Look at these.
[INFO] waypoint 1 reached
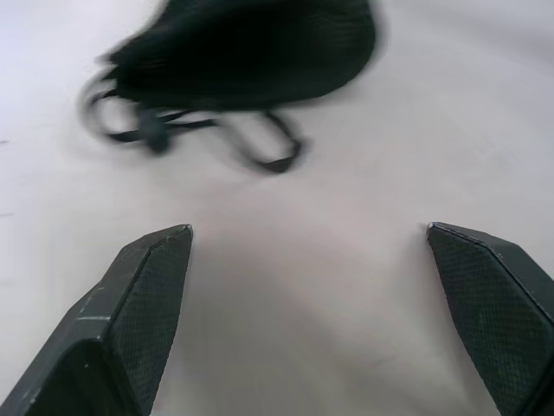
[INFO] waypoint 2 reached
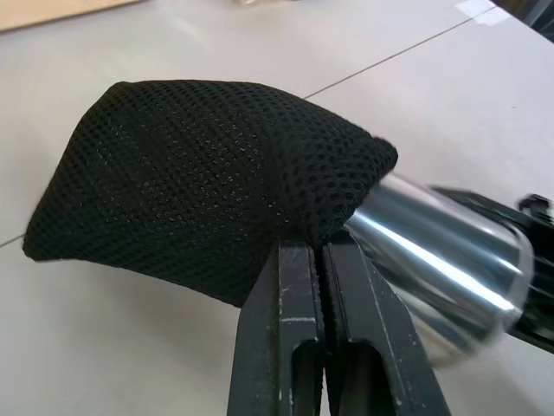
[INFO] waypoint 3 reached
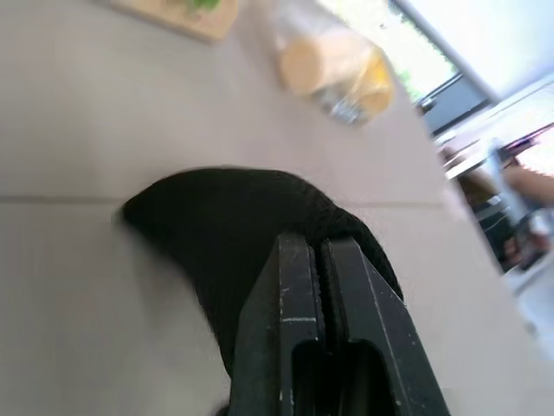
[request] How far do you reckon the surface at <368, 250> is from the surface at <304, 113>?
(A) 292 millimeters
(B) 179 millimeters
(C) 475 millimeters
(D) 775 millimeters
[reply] A
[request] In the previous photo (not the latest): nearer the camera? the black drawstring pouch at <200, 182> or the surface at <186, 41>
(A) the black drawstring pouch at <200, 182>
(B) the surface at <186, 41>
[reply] A
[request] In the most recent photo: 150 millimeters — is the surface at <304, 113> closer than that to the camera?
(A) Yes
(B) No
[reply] B
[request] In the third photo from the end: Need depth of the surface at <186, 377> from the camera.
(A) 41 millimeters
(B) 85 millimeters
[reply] B
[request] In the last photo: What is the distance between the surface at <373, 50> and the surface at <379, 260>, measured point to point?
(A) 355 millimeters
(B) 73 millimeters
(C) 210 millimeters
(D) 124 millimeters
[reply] A
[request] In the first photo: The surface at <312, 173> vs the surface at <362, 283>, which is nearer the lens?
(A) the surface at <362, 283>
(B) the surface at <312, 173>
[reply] A
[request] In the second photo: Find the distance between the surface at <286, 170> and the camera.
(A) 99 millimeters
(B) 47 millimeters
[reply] A
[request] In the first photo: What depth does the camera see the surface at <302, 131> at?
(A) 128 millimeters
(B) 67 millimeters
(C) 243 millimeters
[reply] A
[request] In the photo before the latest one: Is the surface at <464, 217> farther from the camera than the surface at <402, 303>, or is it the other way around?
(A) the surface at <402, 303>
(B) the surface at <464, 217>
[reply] B
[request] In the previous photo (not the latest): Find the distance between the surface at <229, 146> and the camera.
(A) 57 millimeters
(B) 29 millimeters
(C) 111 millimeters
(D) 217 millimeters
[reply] C
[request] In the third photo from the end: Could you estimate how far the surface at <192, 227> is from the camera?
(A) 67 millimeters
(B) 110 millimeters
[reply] B
